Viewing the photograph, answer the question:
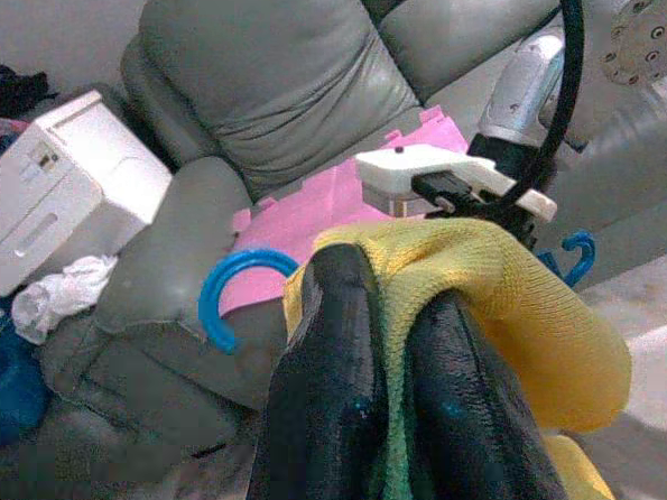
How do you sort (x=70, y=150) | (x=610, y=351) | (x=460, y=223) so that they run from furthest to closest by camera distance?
1. (x=70, y=150)
2. (x=610, y=351)
3. (x=460, y=223)

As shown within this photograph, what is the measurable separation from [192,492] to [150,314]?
57.8cm

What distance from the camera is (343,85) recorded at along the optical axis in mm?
1060

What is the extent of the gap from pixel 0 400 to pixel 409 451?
1.15 meters

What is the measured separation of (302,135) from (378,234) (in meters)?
1.06

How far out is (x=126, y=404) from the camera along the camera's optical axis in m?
1.02

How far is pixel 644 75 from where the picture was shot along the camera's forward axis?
24.3 cm

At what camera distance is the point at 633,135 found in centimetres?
66.1

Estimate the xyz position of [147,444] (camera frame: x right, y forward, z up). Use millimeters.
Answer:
(-452, 1098, -473)

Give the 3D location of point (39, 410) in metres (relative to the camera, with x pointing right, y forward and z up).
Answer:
(-0.636, 0.984, -0.349)

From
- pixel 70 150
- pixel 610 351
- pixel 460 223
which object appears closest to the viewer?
pixel 460 223

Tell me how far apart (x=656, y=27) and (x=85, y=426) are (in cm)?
116.3

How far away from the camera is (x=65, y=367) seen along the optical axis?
93.3 centimetres

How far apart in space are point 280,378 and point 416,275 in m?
0.03

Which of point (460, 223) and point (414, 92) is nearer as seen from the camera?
point (460, 223)

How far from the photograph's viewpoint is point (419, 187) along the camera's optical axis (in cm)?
22.5

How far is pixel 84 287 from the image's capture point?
2.959ft

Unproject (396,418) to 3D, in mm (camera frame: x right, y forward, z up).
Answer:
(9, 63, -24)

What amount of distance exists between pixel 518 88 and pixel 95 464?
3.993ft

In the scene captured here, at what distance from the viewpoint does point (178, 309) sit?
851 millimetres

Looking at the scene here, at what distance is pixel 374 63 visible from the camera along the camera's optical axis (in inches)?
42.08

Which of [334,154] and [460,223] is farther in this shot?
[334,154]

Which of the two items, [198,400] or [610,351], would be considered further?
[198,400]
